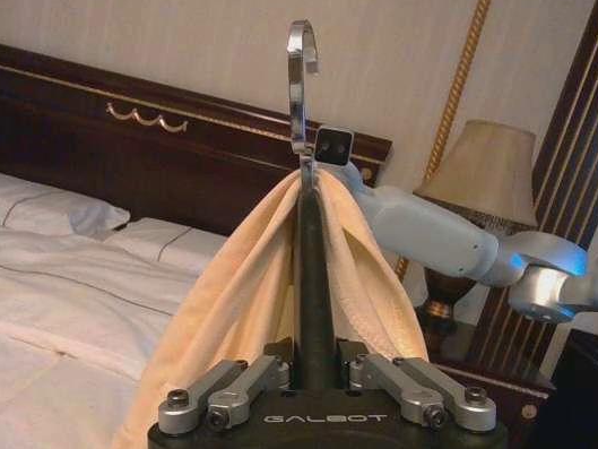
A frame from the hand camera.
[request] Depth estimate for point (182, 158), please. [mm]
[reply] 1855 millimetres
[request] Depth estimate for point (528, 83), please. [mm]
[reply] 1764 millimetres
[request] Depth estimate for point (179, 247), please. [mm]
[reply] 1515 millimetres
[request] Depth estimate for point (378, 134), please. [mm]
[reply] 1832 millimetres
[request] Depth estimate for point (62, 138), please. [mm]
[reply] 1881 millimetres
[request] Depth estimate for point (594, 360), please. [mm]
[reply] 1660 millimetres
